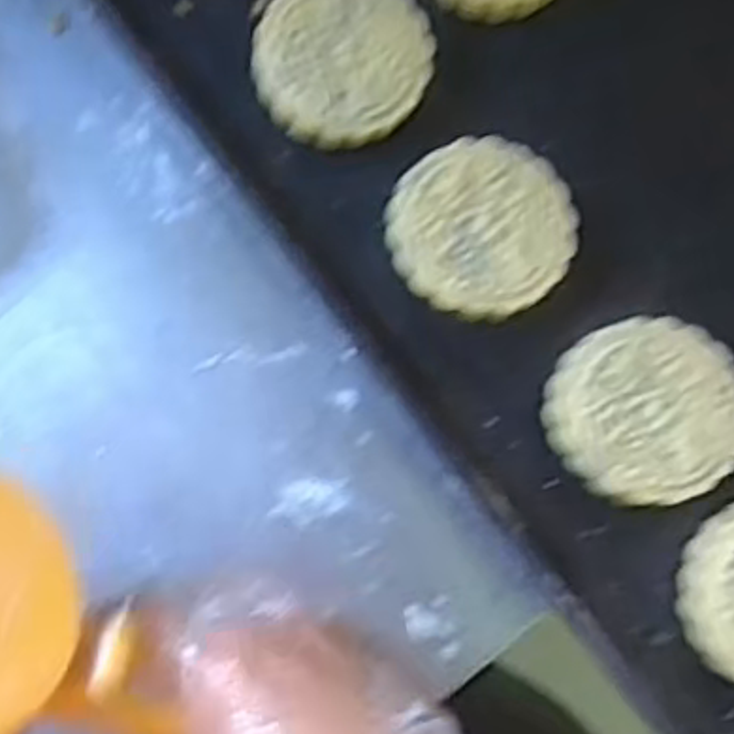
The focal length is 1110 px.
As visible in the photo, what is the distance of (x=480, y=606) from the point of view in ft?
1.854

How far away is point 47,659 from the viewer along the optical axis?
14.50 inches

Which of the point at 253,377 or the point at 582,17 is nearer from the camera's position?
the point at 582,17

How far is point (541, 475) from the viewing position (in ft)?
1.539

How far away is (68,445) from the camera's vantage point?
54.6cm

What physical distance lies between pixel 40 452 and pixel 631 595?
27.8 cm

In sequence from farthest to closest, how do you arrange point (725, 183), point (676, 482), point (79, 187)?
point (79, 187), point (725, 183), point (676, 482)

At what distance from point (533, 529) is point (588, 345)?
0.077m

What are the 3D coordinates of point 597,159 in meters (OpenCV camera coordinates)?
(0.099, -0.091, 0.485)

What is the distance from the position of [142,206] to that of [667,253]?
0.253 m

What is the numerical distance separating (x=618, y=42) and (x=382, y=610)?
0.948ft

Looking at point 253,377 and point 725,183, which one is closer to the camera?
point 725,183

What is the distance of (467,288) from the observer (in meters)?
0.446

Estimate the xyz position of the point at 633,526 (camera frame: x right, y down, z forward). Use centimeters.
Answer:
(10.5, 6.2, 47.1)

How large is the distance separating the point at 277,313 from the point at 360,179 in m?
0.118

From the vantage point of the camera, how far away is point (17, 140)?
550mm

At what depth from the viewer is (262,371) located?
1.850ft

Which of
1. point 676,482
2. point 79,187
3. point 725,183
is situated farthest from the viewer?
point 79,187

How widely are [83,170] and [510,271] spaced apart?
237 millimetres

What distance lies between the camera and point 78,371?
21.64 inches

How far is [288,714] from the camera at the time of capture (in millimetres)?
383

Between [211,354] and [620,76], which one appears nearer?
[620,76]

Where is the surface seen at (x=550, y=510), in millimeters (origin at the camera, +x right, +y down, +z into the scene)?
(72, 56, 468)
